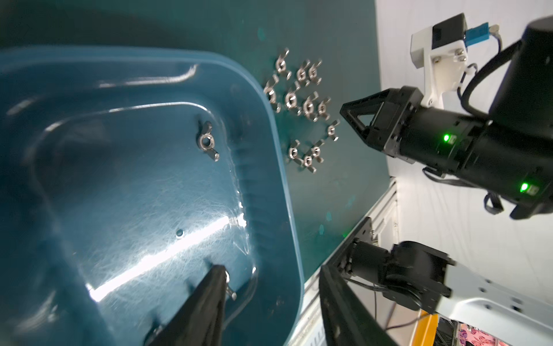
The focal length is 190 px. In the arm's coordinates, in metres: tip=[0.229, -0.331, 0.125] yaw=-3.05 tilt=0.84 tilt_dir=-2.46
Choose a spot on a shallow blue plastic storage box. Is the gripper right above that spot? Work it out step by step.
Shallow blue plastic storage box: at (110, 179)
Spot straight below the gripper: (191, 224)
Error right in the picture: about -0.056 m
Error up in the picture: about 0.042 m
Picture right, in the arm's axes = (cos(yaw), sin(yaw)) = (cos(-3.05), sin(-3.05)) = (-0.996, -0.091)
Picture up, in the arm's axes = (-sin(yaw), cos(yaw)) = (0.091, -0.996)
Move = error right * picture right + error up * picture up = -0.056 * (-0.996, -0.091) + 0.042 * (0.091, -0.996) = (0.060, -0.037) m
Target = tip + move = (0.229, -0.331) + (0.060, -0.037) = (0.289, -0.368) m
Distance to move = sqrt(0.060^2 + (-0.037)^2) = 0.070 m
Lined up (within 0.02 m)? 0.070 >= 0.02, so no
